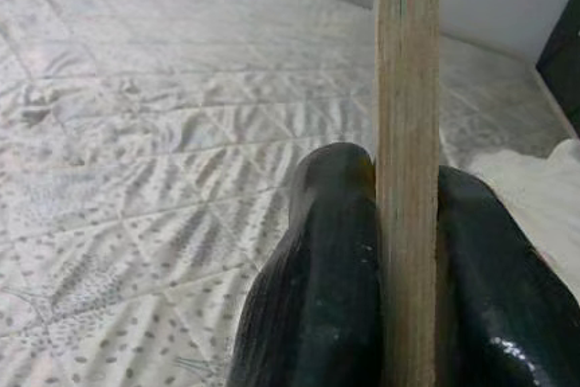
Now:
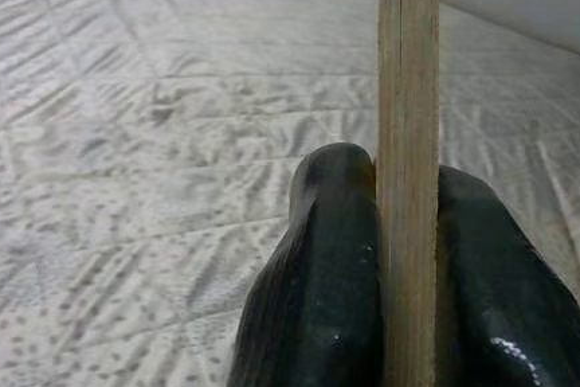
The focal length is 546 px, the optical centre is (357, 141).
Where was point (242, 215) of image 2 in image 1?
[120, 212]
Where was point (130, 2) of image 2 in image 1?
[5, 3]
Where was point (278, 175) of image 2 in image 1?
[162, 170]
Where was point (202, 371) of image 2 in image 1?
[64, 372]
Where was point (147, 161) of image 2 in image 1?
[13, 164]
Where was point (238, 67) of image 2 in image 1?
[125, 67]
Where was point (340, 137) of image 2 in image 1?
[232, 132]
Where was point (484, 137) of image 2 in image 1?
hidden
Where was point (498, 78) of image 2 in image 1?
hidden
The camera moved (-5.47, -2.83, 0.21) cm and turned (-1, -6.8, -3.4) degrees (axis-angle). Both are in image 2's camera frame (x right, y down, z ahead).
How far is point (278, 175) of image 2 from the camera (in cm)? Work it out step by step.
Match in image 1: (162, 170)
Lens distortion: small
Without the rotation = (162, 170) rotated by (1, 6.8, 3.4) degrees = (231, 150)
Parallax in x = 231 − 278 = -47 px
Pixels from centre = 231 − 357 = -126 px
Depth = (focal length × move right − pixels from centre × move ahead) ÷ parallax = (546 × (-5.47) − (-126) × 0.21) ÷ (-47) = (-2986.62 − (-26.46)) ÷ (-47) = -2960.16 ÷ (-47) = 63.0 cm
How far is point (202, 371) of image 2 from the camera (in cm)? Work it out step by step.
Match in image 1: (64, 372)
Lens distortion: small
Without the rotation = (64, 372) rotated by (1, 6.8, 3.4) degrees = (133, 334)
Parallax in x = 133 − 202 = -69 px
Pixels from centre = 133 − 357 = -224 px
Depth = (focal length × move right − pixels from centre × move ahead) ÷ parallax = (546 × (-5.47) − (-224) × 0.21) ÷ (-69) = (-2986.62 − (-47.04)) ÷ (-69) = -2939.58 ÷ (-69) = 42.6 cm
